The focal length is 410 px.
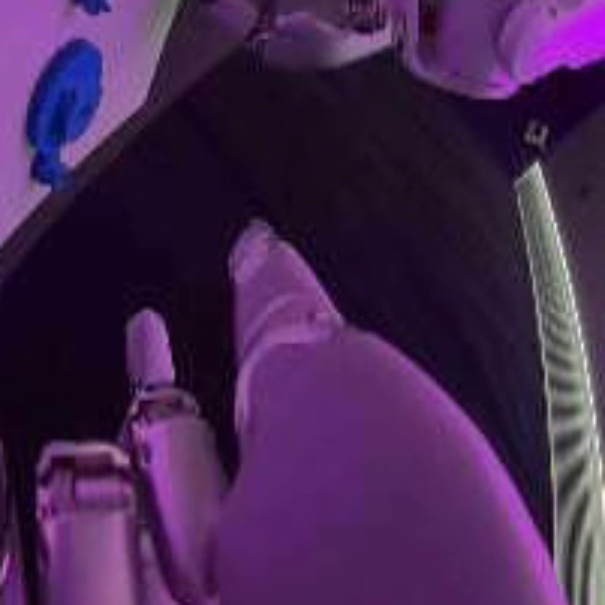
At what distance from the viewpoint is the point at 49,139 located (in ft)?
0.697

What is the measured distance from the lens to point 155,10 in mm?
277

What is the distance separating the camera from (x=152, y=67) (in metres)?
0.344

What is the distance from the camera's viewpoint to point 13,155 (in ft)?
0.651

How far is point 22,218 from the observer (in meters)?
0.250

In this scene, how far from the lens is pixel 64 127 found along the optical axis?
21.4 centimetres

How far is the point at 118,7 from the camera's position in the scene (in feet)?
0.741

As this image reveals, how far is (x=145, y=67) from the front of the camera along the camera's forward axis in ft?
1.089
